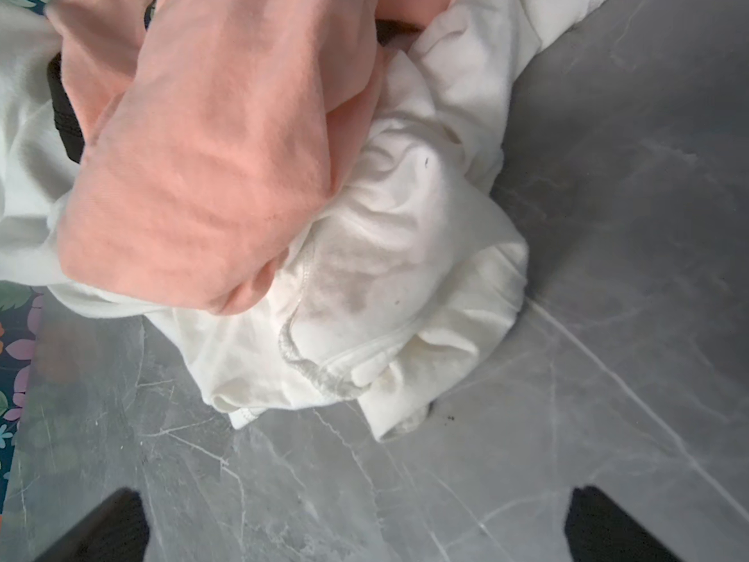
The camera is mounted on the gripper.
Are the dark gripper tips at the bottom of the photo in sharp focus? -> No, the gripper tips at the bottom look blurry.
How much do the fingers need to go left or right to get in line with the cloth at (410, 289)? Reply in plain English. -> Roughly 2.0 centimetres to the right.
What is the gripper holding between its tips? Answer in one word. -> Nothing
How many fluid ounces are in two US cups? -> Two US cups equal 16 US fluid ounces.
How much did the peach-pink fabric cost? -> Can't tell from the photo.
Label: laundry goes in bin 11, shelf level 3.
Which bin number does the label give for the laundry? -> Bin 11
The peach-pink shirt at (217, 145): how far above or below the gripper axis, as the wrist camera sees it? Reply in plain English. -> Shift 5.6 centimetres up to line up.
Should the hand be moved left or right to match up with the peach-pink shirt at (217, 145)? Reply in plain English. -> The peach-pink shirt at (217, 145)? left.
